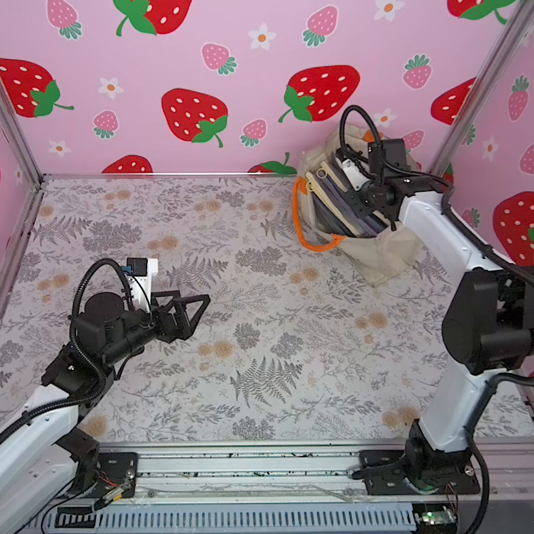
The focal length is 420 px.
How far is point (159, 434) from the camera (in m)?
0.805
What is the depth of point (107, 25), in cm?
93.5
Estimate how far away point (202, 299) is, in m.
0.722
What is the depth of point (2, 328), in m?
0.945
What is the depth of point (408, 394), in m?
0.848
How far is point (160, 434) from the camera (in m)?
0.805
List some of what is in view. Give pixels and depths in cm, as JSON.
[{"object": "aluminium front rail", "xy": [519, 490], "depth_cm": 74.5}]
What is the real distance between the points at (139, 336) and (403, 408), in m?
0.556
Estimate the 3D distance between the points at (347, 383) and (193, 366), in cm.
32.2
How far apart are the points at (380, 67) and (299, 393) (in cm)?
77.8
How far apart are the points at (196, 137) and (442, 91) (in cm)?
65.1
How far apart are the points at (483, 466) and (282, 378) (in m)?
0.358
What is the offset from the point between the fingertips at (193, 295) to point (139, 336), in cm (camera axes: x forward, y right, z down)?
-9.8, -8.2, 4.9
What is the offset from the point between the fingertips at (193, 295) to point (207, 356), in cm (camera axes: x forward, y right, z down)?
12.6, 2.5, 15.7
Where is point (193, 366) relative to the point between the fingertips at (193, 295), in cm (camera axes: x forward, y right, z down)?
11.3, -0.5, 17.2
